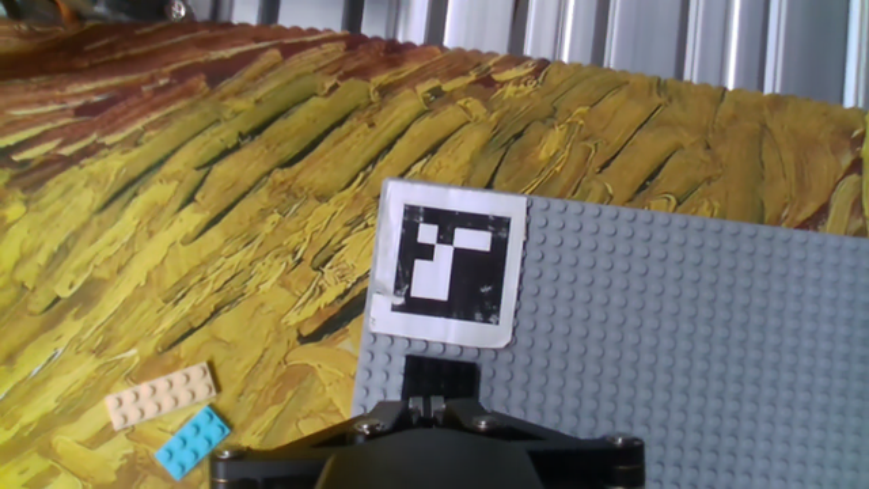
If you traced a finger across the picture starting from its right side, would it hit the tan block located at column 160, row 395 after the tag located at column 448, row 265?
yes
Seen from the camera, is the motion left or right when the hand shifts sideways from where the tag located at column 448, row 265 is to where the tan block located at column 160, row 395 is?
left
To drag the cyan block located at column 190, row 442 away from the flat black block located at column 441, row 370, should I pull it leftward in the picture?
yes
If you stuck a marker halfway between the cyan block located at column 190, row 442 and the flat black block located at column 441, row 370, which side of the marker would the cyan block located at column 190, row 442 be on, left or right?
left
